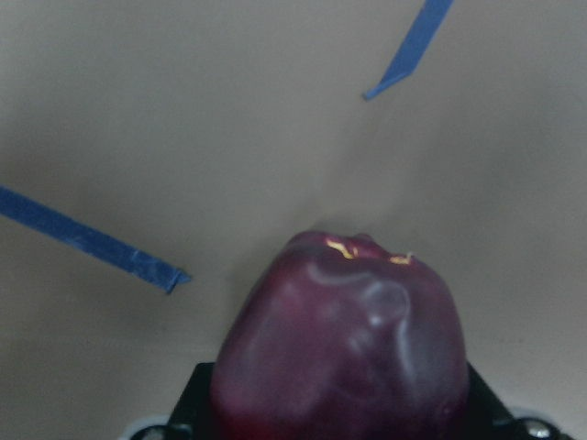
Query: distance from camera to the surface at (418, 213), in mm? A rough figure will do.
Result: Around 177 millimeters
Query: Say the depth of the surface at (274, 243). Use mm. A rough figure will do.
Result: Around 170 millimeters
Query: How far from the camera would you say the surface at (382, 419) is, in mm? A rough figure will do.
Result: Around 127 millimeters
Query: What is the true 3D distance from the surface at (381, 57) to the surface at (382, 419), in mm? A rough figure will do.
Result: Around 128 millimeters
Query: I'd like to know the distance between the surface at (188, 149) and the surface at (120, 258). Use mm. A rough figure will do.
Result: Around 49 millimeters
